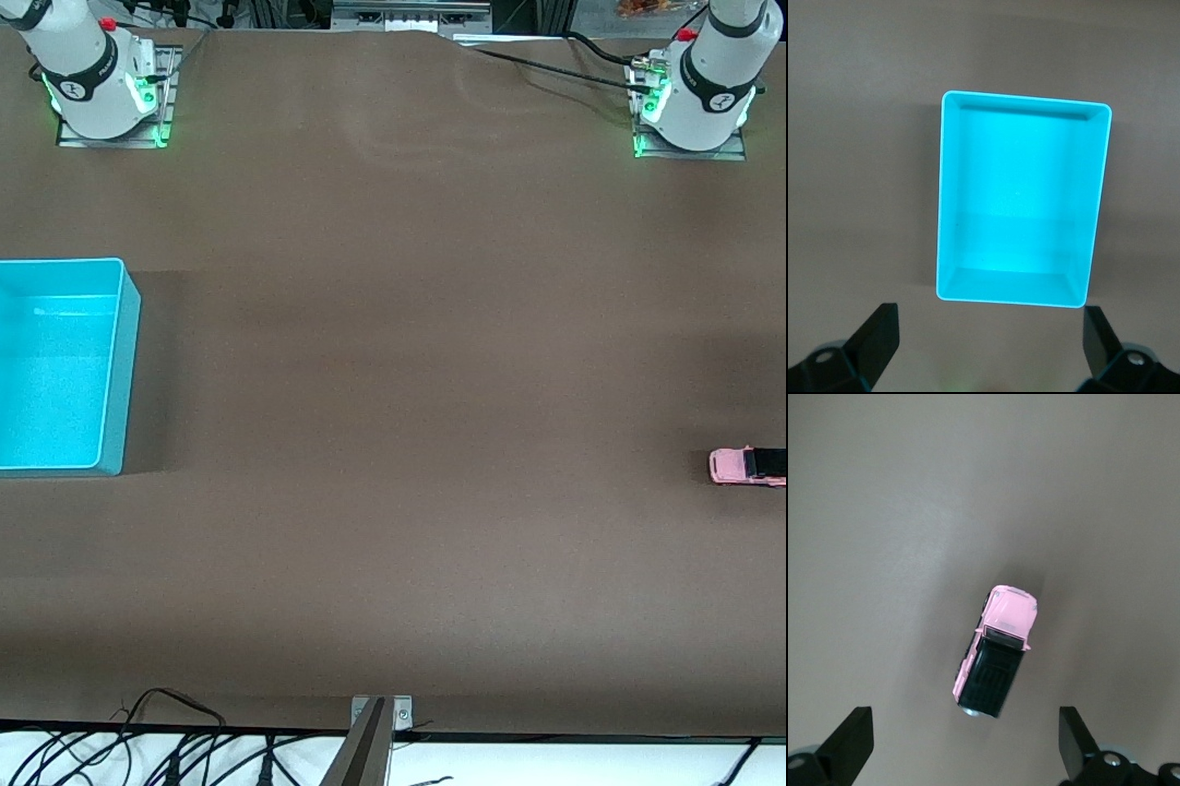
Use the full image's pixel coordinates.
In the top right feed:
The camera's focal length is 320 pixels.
Give the distance from the end effector fingertips to the bin @ (946, 204).
Answer: 14.0 inches.
